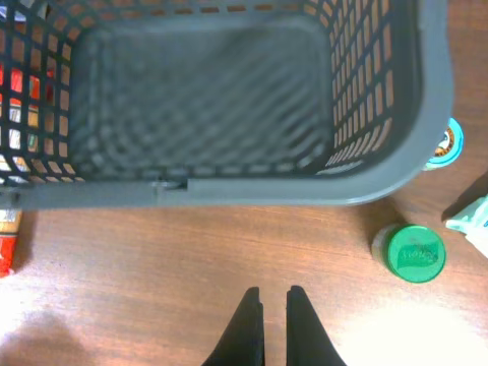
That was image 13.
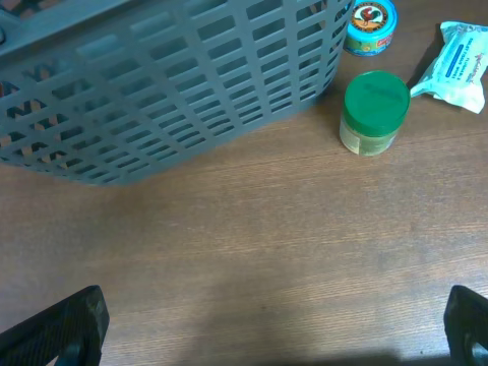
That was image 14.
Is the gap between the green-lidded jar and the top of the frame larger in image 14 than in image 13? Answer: no
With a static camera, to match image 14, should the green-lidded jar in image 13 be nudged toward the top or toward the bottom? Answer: toward the top
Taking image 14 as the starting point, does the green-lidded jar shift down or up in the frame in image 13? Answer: down
